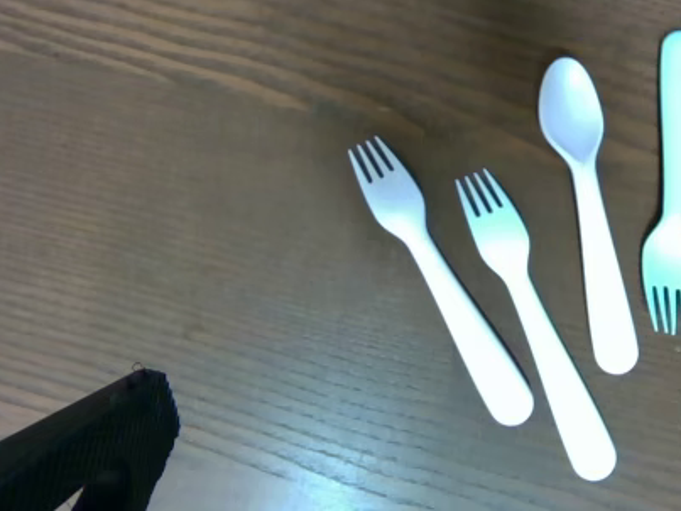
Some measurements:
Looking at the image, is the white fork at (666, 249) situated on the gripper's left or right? right
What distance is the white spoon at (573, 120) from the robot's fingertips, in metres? approx. 0.224 m
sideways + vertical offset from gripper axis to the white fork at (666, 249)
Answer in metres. right: 0.124 m, down: 0.070 m
